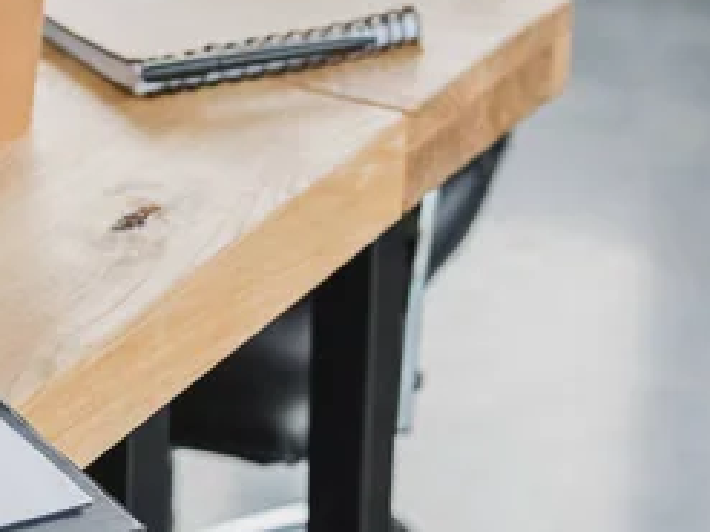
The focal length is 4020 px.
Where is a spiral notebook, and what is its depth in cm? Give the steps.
Position in the image: (217, 24)
Edge pixels: (44, 27), (418, 24)
Size in the image = √((418 - 44)² + (27 - 24)²) = 374 px
Real size ≈ 19.0 cm
Distance from the camera = focal length · real size / size in the image = 4020 · 19.0 / 374 = 204.2 cm
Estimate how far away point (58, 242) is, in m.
1.840
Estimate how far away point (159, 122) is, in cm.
196.3
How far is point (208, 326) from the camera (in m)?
1.842
